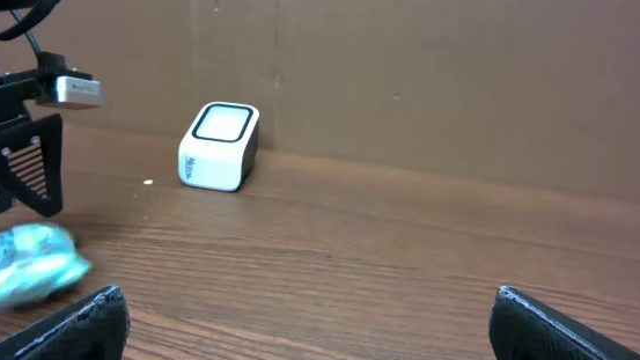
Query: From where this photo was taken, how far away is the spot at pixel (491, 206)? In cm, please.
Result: 54.2 cm
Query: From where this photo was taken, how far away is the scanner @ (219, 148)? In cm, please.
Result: 49.5 cm
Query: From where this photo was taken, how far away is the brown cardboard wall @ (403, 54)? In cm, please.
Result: 56.6 cm
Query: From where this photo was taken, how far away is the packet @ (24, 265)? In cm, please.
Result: 30.4 cm
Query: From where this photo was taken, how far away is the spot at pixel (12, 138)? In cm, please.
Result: 25.7 cm
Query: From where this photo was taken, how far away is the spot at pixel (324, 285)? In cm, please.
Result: 37.0 cm
